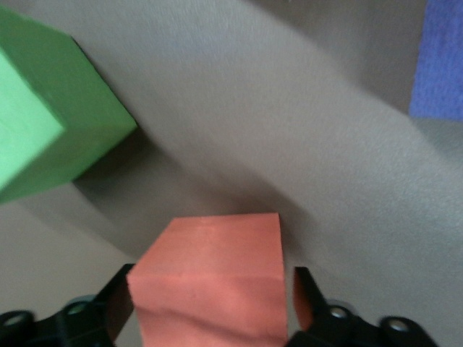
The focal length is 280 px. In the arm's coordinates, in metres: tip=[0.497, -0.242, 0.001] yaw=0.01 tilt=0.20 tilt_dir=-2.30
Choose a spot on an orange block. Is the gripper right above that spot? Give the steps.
Orange block: pixel (210, 285)
Spot straight below the gripper: (218, 274)
Gap right in the image ≈ 0.010 m, ignoring height (the point only appears left of the landing spot because of the viewpoint)
Gap up in the image ≈ 0.035 m, ignoring height (the point only appears below the landing spot because of the viewpoint)
Image right, in the arm's axes = (cos(yaw), sin(yaw)) = (cos(0.01), sin(0.01)) = (1.000, 0.010)
Image up, in the arm's axes = (-sin(yaw), cos(yaw)) = (-0.010, 1.000)
Move = gap right × image right + gap up × image up = 0.010 × (1.000, 0.010) + 0.035 × (-0.010, 1.000) = (0.010, 0.035) m
Goal = tip + move = (0.497, -0.242) + (0.010, 0.035) = (0.507, -0.207) m
Distance to move = √(0.010² + 0.035²) = 0.036 m
Lined up (within 0.02 m)? 0.036 ≥ 0.02, so no
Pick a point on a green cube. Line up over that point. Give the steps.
Green cube: pixel (43, 102)
Spot straight below the gripper: (218, 274)
Gap right in the image ≈ -0.047 m
Gap up in the image ≈ 0.102 m
Image right, in the arm's axes = (cos(yaw), sin(yaw)) = (cos(0.01), sin(0.01)) = (1.000, 0.010)
Image up, in the arm's axes = (-sin(yaw), cos(yaw)) = (-0.010, 1.000)
Move = gap right × image right + gap up × image up = -0.047 × (1.000, 0.010) + 0.102 × (-0.010, 1.000) = (-0.048, 0.102) m
Goal = tip + move = (0.497, -0.242) + (-0.048, 0.102) = (0.449, -0.140) m
Distance to move = √((-0.048)² + 0.102²) = 0.113 m
Lined up to begin with (within 0.02 m)? 0.113 ≥ 0.02, so no
